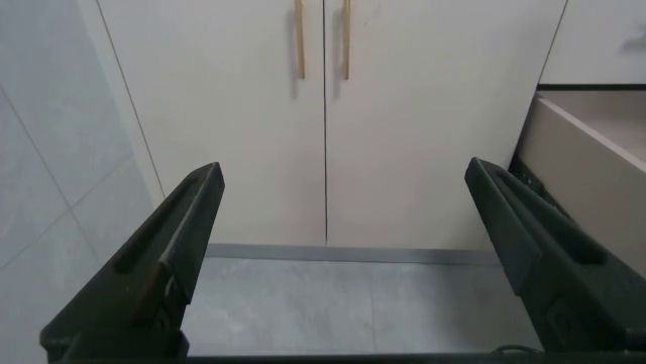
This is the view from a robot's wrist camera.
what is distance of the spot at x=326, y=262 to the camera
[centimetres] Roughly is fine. 95 centimeters
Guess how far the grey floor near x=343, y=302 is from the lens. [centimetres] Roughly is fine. 86 centimeters
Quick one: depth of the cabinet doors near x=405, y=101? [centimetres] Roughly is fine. 64 centimeters
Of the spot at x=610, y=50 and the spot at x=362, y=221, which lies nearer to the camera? the spot at x=610, y=50
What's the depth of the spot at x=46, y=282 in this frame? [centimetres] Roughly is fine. 51 centimeters
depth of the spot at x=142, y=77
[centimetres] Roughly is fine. 62 centimeters
